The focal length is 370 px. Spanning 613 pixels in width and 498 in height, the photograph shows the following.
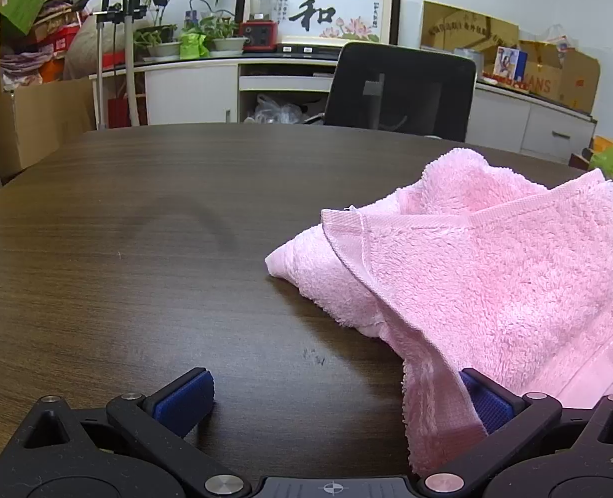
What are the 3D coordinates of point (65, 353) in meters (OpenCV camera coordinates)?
(-0.130, 0.051, 0.163)

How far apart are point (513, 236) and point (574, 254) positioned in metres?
0.032

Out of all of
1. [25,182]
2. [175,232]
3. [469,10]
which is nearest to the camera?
[175,232]

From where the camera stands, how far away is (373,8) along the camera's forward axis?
1.668m

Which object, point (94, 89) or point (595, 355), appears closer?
point (595, 355)

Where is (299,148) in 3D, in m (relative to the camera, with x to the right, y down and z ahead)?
(-0.010, -0.125, 0.454)

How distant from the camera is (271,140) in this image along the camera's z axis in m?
0.482

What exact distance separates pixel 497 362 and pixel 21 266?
317 mm

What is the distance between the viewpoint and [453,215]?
6.03 inches

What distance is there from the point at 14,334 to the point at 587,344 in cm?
30.9

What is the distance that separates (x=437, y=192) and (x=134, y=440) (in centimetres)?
16.5

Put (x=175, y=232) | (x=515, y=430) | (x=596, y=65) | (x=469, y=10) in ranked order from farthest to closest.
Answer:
(x=469, y=10) → (x=596, y=65) → (x=175, y=232) → (x=515, y=430)

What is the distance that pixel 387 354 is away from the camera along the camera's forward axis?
177mm

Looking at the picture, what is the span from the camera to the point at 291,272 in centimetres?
21.3

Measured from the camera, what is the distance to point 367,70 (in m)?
1.076

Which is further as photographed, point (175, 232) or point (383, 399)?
point (175, 232)

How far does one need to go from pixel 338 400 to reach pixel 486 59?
2170mm

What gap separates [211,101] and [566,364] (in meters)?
1.552

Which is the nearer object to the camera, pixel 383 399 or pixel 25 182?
pixel 383 399

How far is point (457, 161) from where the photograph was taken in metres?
0.178

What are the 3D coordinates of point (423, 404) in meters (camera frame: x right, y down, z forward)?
(0.039, 0.052, 0.114)

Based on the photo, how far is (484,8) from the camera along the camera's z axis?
1601 mm

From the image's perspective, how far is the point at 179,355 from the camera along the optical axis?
0.170m
